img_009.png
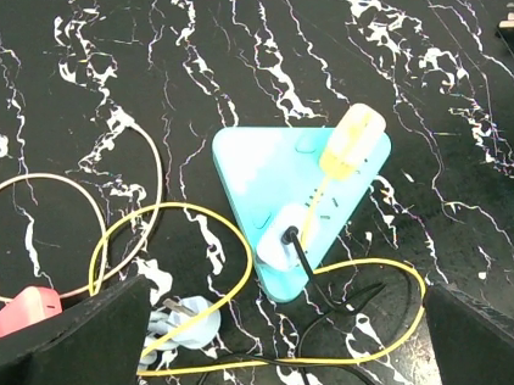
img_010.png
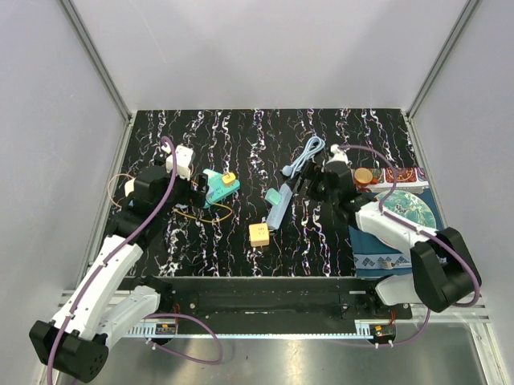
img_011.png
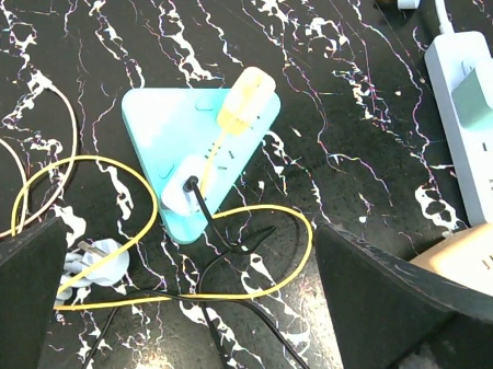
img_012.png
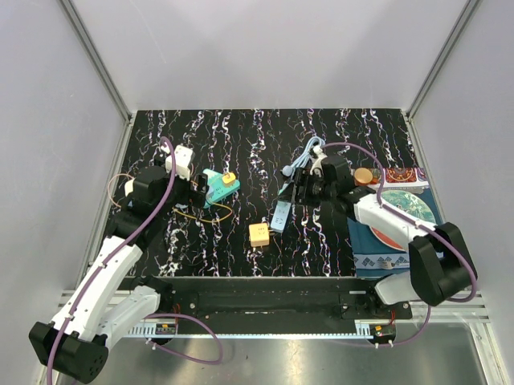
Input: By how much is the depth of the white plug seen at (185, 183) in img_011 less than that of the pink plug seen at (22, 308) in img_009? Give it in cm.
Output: 4.8 cm
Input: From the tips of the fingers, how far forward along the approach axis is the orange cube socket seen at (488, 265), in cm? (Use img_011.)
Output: about 6.1 cm
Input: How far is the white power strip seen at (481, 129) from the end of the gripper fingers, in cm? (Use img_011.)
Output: about 31.4 cm
